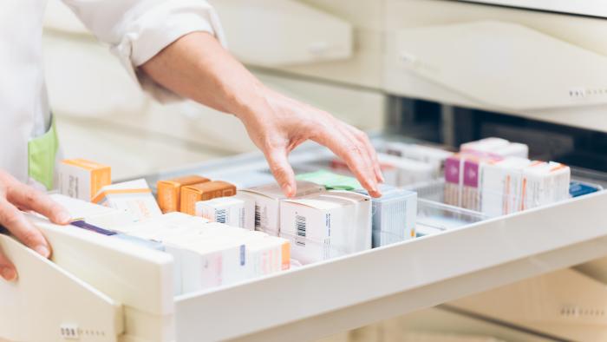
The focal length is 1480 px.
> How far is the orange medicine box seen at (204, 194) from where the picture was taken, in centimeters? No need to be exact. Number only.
163
